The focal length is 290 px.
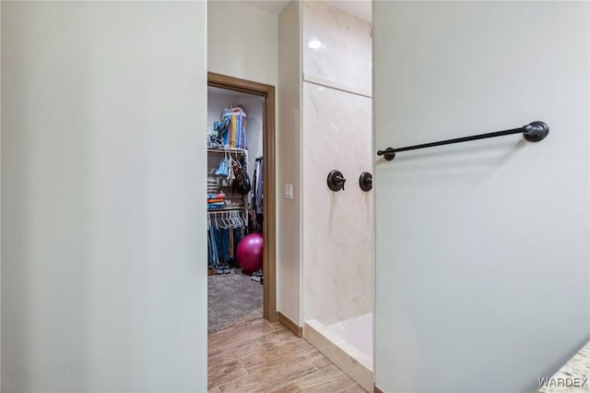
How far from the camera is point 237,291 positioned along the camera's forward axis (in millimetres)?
3326

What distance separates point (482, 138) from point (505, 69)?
25cm

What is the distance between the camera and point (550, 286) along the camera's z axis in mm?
930

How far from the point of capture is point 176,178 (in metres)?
0.90

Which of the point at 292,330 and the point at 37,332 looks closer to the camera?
the point at 37,332

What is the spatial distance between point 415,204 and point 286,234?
129cm

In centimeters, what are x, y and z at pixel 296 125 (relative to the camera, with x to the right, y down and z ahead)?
(1, -56, 228)

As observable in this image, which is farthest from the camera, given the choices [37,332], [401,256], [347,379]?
[347,379]

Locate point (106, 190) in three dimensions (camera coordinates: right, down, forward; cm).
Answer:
(-53, -2, 81)

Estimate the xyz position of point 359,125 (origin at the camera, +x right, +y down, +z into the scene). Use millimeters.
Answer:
(563, -611, 2520)

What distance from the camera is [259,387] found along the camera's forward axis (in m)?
1.69

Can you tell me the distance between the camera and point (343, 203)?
2.45 m

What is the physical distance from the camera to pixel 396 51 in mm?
1431

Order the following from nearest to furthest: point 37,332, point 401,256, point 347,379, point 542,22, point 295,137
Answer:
point 37,332 → point 542,22 → point 401,256 → point 347,379 → point 295,137

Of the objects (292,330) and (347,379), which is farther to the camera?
(292,330)

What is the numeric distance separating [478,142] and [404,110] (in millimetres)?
402

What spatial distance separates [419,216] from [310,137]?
118cm

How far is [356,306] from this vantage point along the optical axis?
251cm

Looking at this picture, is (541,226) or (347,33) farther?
(347,33)

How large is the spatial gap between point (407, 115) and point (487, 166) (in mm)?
440

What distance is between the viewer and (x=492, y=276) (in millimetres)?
1078

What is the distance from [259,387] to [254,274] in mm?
2275

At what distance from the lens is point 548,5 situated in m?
0.93
